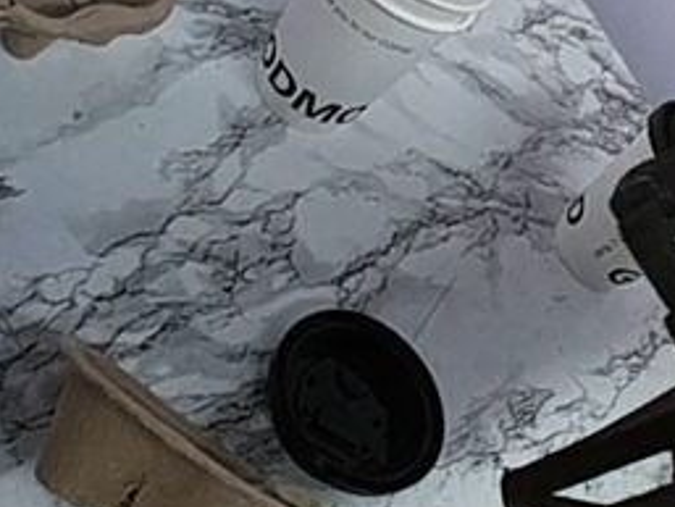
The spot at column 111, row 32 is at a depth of 392 millimeters.
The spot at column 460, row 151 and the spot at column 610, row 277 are 124 millimeters apart.
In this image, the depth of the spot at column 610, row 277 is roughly 544 millimeters.
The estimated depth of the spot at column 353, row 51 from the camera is 429 millimeters.
